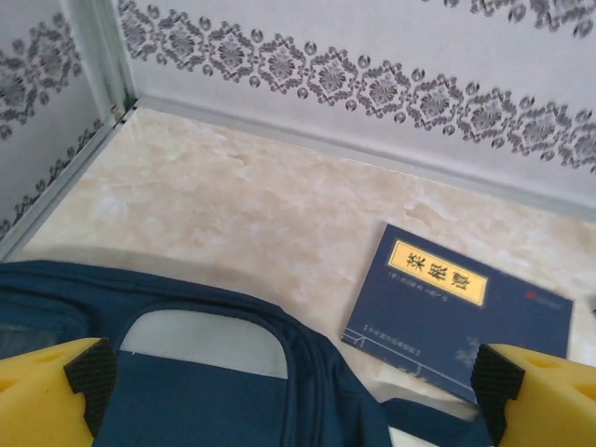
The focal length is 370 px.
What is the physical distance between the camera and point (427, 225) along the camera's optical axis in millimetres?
398

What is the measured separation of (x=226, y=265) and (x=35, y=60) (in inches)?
10.81

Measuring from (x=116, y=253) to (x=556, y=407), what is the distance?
342mm

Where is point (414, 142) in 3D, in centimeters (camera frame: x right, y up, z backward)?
(15.3, 10.4, -45.3)

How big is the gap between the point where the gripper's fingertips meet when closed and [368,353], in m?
0.233

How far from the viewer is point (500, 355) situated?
8.4 centimetres

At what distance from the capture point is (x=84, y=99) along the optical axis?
0.429 m

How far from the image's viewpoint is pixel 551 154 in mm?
422

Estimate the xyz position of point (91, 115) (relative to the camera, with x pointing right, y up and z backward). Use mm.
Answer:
(-247, 138, -447)

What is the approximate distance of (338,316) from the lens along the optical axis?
1.064 feet

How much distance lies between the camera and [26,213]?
1.222ft

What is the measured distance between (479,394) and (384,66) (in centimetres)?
37.0

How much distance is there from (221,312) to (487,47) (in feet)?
1.143

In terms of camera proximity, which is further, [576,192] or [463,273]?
[576,192]

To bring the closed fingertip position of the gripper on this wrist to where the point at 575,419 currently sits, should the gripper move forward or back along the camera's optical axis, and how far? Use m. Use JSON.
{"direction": "back", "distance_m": 0.031}

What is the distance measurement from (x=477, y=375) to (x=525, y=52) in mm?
371

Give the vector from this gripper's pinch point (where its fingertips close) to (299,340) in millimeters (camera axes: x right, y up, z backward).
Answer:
(4, -45, -161)

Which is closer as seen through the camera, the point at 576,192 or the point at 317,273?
the point at 317,273

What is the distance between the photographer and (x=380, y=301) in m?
0.328

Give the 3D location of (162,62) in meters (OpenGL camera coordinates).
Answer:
(-0.158, 0.201, -0.446)

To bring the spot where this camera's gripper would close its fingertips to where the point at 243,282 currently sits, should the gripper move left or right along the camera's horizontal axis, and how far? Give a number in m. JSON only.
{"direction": "left", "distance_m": 0.045}

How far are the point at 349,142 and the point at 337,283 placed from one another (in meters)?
0.207

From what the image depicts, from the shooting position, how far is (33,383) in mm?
68

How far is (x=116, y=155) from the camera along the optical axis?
0.408 m
